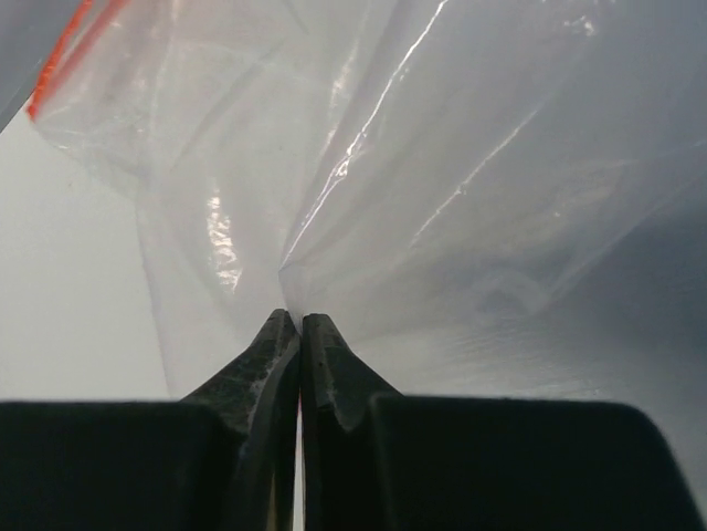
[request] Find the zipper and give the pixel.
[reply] (71, 55)
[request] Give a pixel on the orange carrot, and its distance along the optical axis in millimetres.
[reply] No orange carrot in this image.
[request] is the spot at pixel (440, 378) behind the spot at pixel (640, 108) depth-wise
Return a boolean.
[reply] True
